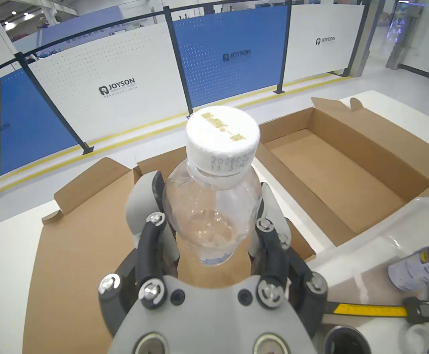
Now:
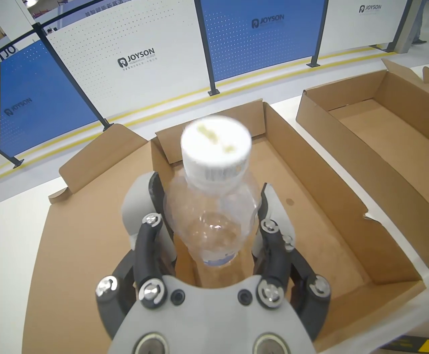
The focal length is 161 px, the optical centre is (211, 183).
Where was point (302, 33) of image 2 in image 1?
[267, 65]
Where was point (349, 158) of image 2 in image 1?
[280, 176]
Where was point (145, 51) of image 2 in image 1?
[126, 81]
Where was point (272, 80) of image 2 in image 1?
[243, 105]
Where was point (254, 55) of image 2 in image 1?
[226, 84]
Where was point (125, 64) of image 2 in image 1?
[106, 92]
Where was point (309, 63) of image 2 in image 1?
[275, 90]
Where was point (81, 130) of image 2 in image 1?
[60, 154]
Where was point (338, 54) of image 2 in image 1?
[299, 81]
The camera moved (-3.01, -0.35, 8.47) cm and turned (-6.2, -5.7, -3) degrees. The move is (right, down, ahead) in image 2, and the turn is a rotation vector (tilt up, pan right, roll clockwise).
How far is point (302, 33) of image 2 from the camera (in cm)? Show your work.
Same point in image 1: (267, 65)
Lens distortion: too large to triangulate
Estimated depth ≈ 178.0 cm
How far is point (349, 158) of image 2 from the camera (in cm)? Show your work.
Same point in image 1: (280, 176)
Lens distortion: too large to triangulate
Estimated depth ≈ 24.0 cm
